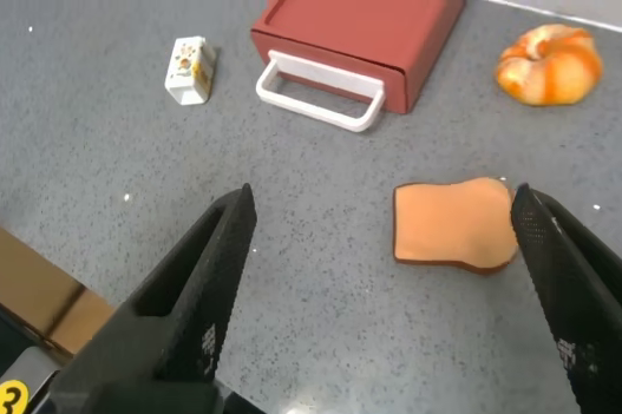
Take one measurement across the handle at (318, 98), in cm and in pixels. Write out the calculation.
Physical span ≈ 6.1 cm
Opposite edges: (312, 117), (329, 66)
Apparent span = √((329 − 312)² + (117 − 66)²) = 54 px
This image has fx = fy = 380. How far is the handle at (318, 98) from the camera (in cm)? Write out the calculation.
Distance = focal length × physical span ÷ apparent span = 380 × 6.1 ÷ 54 = 42.9 cm
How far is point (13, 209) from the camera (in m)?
0.497
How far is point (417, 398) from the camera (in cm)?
34.4
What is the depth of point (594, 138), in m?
0.408
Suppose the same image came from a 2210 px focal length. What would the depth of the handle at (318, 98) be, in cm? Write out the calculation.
Distance = focal length × physical span ÷ apparent span = 2210 × 6.1 ÷ 54 = 249.6 cm
